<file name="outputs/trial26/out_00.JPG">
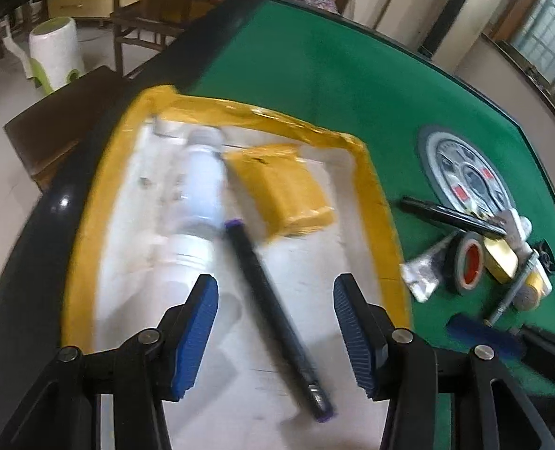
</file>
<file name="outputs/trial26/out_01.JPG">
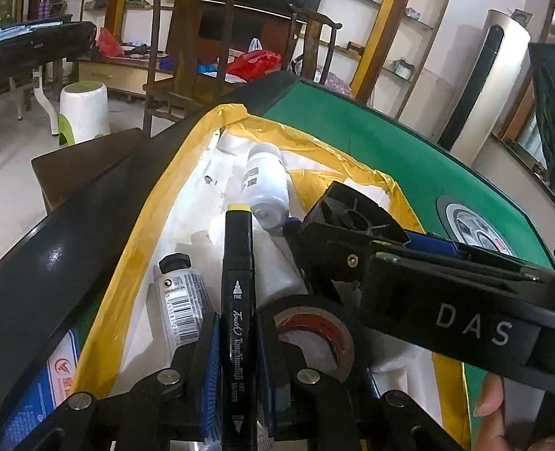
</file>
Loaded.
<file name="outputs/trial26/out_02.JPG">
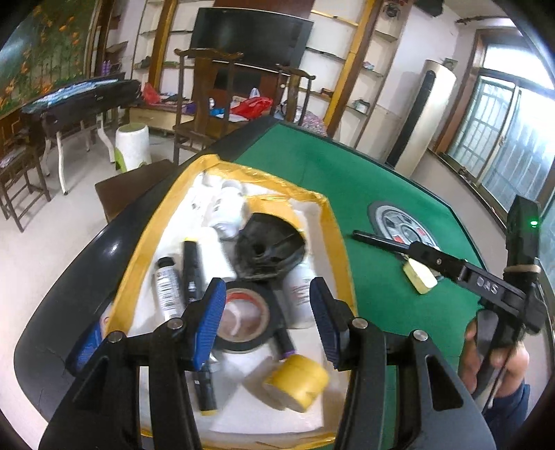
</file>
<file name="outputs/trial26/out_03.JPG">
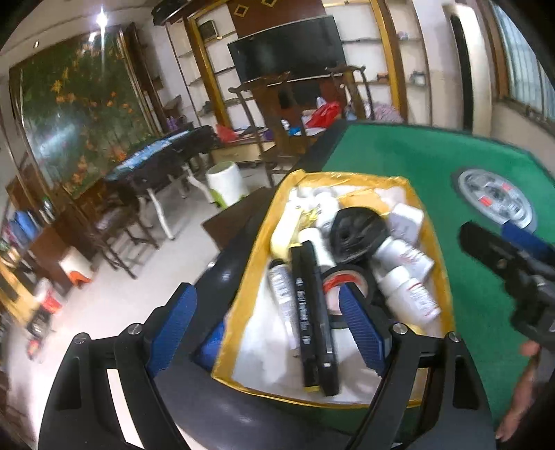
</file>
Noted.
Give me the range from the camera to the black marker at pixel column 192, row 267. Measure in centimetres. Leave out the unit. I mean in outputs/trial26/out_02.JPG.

15.7

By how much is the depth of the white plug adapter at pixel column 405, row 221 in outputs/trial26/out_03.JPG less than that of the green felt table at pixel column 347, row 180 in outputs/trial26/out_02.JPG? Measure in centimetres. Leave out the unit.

28.8

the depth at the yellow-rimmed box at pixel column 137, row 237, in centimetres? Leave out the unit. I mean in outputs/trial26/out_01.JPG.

11.2

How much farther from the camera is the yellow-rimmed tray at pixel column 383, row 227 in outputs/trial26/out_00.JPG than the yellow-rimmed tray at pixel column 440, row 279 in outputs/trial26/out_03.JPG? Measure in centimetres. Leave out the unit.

6.2

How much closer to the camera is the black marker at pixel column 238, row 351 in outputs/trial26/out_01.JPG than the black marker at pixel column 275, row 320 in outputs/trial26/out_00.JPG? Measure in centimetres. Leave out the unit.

6.3

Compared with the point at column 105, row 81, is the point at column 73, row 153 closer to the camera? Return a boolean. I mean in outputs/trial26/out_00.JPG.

True

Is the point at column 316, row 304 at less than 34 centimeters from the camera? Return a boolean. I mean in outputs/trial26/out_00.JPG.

True

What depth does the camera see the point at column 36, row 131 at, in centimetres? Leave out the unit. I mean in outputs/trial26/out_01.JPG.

134.2

